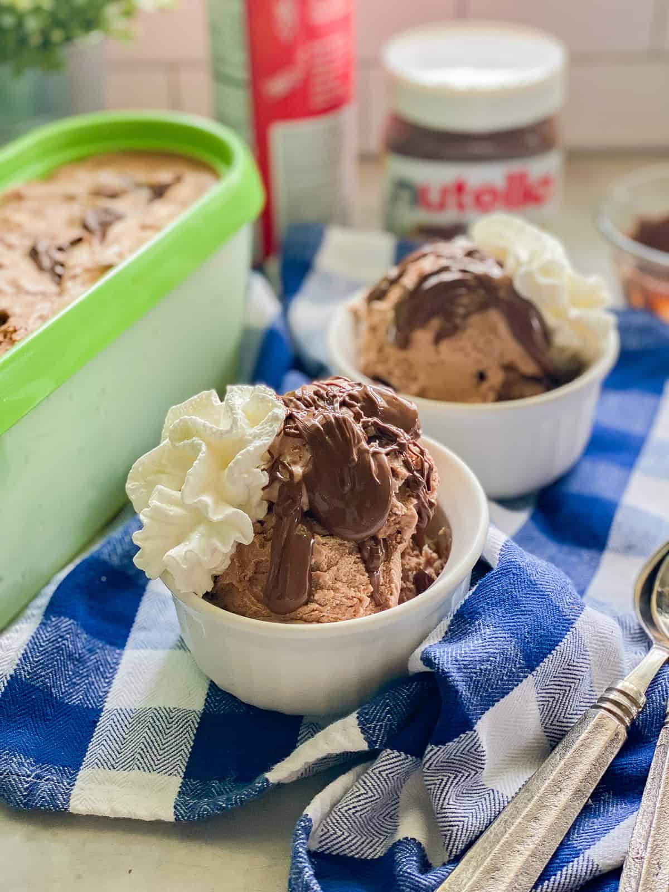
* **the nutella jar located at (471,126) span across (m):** 0.071
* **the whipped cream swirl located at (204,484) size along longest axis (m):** 0.056
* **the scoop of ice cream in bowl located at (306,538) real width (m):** 0.095
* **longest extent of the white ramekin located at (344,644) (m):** 0.083
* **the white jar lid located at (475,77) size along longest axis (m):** 0.069
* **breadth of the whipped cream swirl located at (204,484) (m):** 0.037
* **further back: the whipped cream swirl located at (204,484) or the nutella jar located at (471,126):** nutella jar
